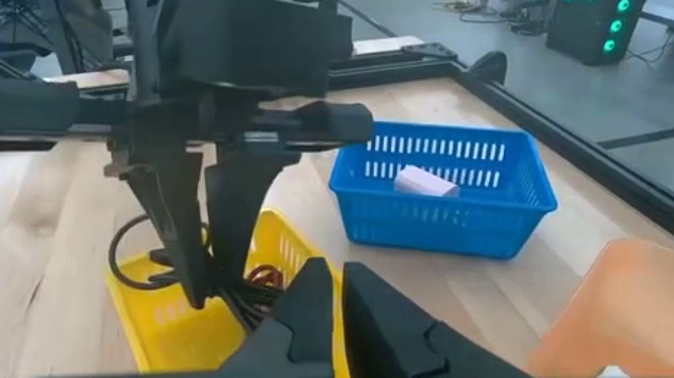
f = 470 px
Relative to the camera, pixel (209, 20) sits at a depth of 0.16 metres.
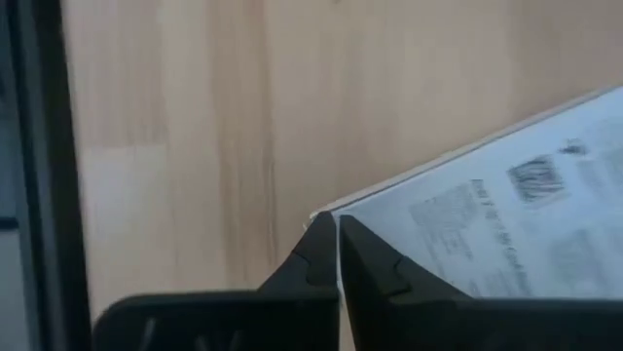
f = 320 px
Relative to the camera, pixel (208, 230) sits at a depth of 0.13 metres.
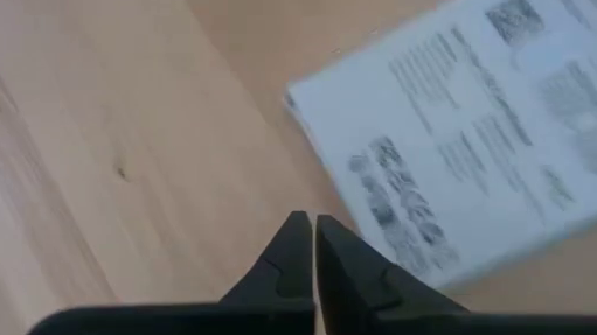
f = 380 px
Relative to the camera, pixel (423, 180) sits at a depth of 0.13 metres.
